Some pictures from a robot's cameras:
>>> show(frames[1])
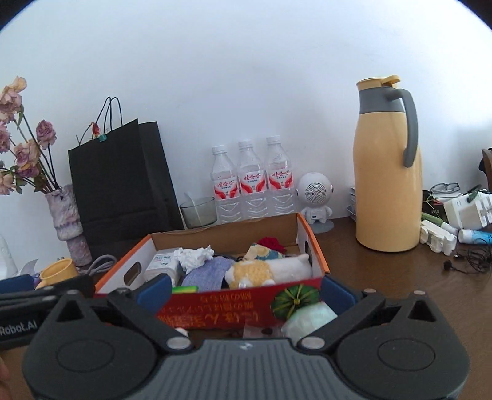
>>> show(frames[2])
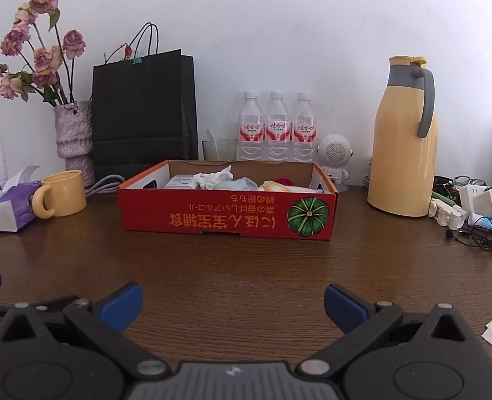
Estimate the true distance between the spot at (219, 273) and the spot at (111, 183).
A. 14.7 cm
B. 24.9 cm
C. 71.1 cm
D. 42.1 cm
D.

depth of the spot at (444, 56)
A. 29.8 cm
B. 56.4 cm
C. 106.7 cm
B.

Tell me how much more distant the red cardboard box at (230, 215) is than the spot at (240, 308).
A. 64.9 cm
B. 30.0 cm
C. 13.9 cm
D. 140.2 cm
C.

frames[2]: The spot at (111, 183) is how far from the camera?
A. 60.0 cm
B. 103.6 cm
A.

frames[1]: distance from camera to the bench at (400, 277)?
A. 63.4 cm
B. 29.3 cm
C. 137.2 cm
B.

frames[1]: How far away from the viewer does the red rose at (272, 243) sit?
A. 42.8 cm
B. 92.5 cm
A.

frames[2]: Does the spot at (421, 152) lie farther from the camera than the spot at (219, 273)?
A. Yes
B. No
A.

